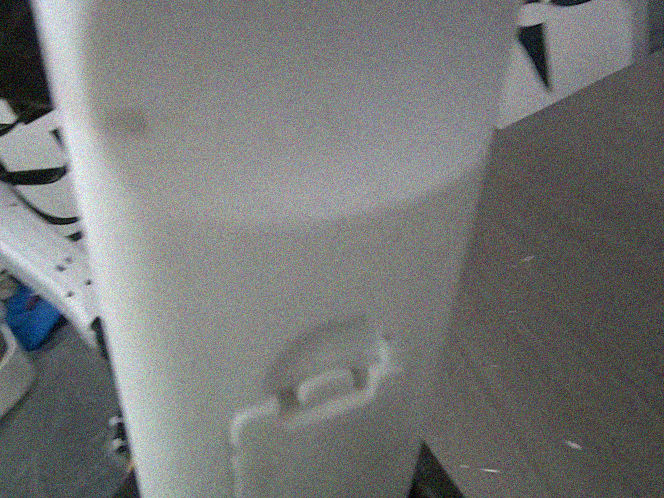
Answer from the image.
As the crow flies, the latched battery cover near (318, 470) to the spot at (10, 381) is 70.5 cm.
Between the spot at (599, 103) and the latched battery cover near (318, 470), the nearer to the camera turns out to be the latched battery cover near (318, 470).
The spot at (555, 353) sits 34.3 cm from the camera.
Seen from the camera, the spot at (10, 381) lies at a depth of 54.8 cm.
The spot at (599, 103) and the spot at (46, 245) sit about 68.1 cm from each other.
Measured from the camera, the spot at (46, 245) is 34.8 cm away.
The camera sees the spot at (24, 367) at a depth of 57.5 cm.
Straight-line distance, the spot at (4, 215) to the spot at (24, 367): 34.8 cm.
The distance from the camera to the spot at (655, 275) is 36.0 cm.
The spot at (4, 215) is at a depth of 34.6 cm.
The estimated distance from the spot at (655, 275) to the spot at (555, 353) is 10.6 cm.
